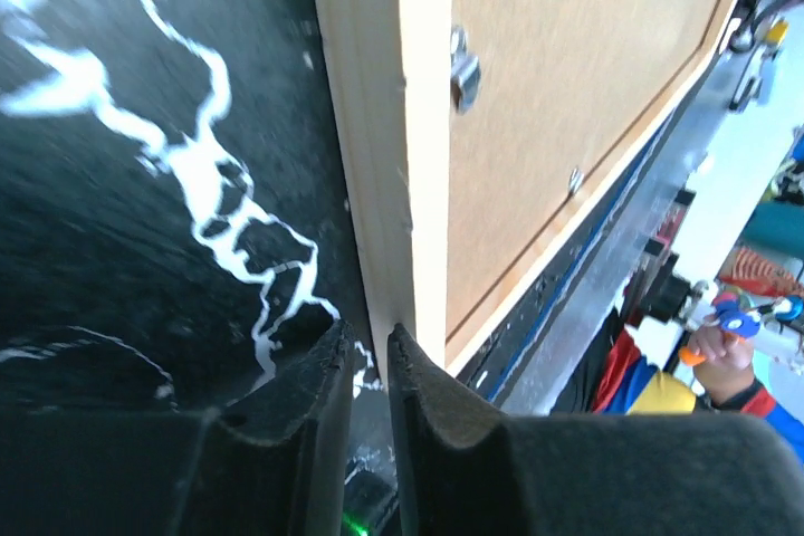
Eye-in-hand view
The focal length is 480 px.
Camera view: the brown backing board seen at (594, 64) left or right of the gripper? right
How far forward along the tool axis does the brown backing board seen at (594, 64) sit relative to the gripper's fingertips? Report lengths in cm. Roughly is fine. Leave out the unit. 12
